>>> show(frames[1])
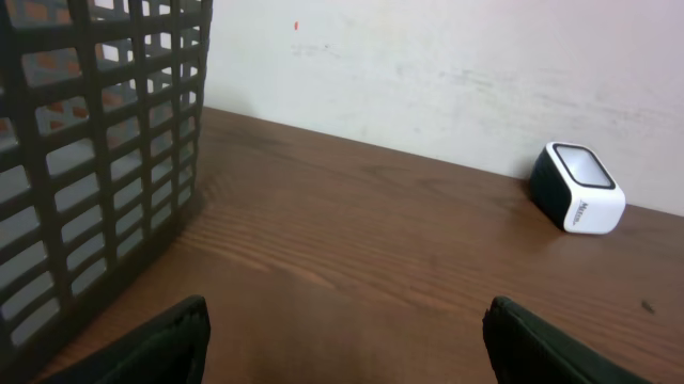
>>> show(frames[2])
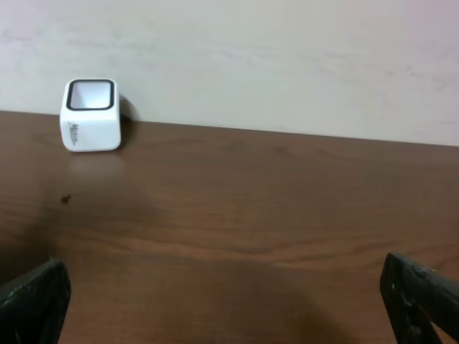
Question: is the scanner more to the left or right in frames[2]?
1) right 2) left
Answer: 2

